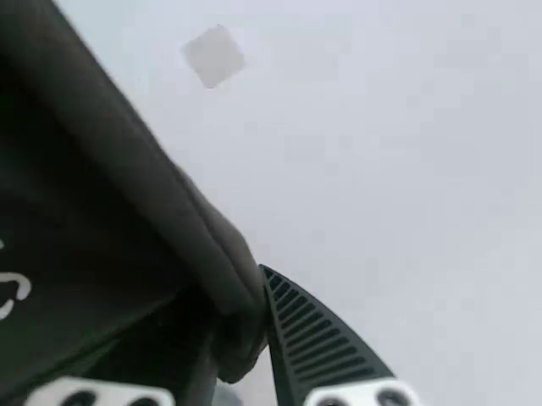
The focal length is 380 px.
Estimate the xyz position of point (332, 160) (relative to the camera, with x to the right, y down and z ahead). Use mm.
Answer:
(45, -37, 323)

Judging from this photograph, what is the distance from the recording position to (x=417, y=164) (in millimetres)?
327

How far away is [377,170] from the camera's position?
0.325 meters

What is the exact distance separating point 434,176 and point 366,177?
2.34 inches

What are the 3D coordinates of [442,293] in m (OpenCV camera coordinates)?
(0.139, 0.077, 0.327)

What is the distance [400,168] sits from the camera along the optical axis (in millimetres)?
326

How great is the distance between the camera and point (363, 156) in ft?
1.066

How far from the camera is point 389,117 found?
32.7 centimetres

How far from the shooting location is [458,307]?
1.074 ft

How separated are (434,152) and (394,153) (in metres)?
0.035

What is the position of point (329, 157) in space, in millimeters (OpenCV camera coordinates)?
(43, -39, 323)

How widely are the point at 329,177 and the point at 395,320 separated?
13.4 cm

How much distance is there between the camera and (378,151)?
0.326 metres

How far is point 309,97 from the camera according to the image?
323 mm

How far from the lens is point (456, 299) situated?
327 mm
